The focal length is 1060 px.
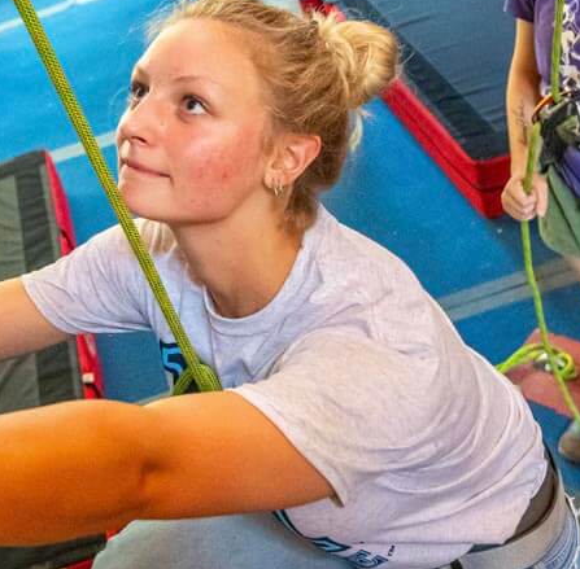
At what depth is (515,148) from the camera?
237 cm

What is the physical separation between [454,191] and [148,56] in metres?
2.72

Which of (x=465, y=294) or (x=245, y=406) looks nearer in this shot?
(x=245, y=406)

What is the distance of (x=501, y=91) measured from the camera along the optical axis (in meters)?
4.27

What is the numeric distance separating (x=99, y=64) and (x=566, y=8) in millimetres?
4064

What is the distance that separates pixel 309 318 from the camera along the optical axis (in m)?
1.35

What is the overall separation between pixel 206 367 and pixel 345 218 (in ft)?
8.66

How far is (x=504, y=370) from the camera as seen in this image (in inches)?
120

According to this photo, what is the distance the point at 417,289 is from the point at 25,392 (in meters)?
2.03

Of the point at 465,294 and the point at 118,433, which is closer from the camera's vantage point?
the point at 118,433

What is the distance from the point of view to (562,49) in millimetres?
2173

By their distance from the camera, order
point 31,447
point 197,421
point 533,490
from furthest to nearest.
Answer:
point 533,490, point 197,421, point 31,447

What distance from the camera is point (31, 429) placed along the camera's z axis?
842 mm

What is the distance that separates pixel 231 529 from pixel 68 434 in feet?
2.71

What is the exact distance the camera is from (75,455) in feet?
2.78

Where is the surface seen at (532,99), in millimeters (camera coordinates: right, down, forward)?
(539, -414, 2365)

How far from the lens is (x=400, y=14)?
5.13 metres

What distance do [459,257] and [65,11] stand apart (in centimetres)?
406

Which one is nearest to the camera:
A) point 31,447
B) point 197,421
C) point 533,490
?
point 31,447

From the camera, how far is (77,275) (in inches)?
62.1

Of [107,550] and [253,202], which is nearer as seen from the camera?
[253,202]

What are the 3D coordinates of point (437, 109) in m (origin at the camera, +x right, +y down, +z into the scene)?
(0.58, -0.70, 4.20)

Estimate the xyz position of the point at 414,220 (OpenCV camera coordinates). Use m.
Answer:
(0.46, -0.24, 3.92)
